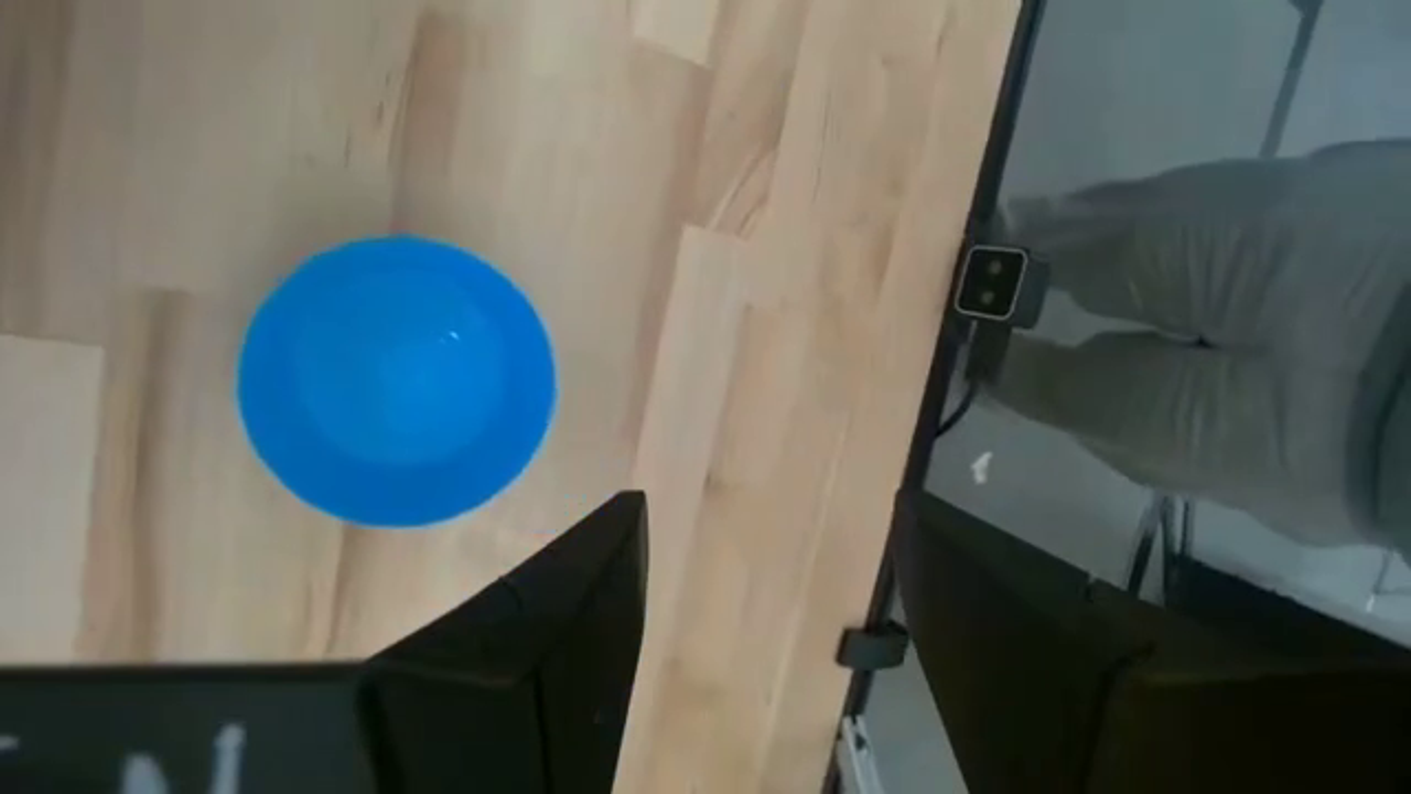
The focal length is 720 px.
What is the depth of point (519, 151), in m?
0.331
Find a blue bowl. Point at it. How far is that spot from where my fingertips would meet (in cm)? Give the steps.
Where the fingertips would meet: pixel (777, 529), depth ≈ 11.0 cm
Blue bowl: pixel (393, 389), depth ≈ 32.4 cm
Forward = object depth - fingertip depth = 32.4 - 11.0 = 21.4 cm
Right of the fingertips ≈ -15.5 cm
Down from the fingertips ≈ -2.6 cm
Total distance = sqrt(forward^2 + right^2 + down^2) = sqrt(21.4^2 + (-15.5)^2 + (-2.6)^2) = 26.6 cm
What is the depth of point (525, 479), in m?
0.366
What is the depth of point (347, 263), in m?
0.279
